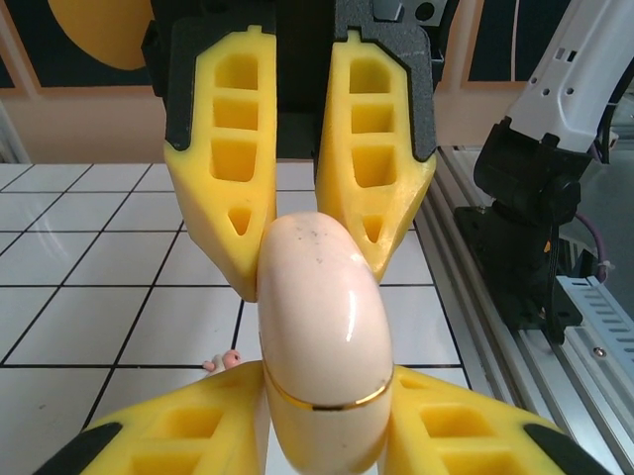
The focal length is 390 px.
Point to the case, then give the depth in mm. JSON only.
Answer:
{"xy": [322, 328], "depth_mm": 61}

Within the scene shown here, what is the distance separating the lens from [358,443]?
0.064m

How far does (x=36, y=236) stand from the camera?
49.0 cm

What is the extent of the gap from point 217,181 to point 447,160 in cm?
61.8

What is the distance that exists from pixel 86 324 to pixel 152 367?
0.304 feet

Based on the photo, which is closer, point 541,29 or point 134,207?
point 134,207

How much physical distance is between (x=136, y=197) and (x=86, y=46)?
26.6 cm

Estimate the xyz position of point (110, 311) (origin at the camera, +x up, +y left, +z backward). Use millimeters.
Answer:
(-71, 203, -387)

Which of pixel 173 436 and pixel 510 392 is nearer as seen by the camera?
pixel 173 436

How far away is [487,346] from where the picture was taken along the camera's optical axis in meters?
0.351

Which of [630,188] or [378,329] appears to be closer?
[378,329]

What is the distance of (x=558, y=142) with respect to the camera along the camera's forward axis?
32.1cm

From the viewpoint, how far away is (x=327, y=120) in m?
0.102

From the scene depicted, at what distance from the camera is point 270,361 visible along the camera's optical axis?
0.065 meters

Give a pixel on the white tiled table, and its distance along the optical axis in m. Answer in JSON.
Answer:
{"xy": [90, 317], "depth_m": 0.381}

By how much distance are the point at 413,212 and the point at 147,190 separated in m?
0.561

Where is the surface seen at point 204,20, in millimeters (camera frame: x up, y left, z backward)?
(56, 28, -99)

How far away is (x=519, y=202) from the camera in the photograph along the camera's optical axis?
0.352 m

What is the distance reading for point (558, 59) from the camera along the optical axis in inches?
12.34
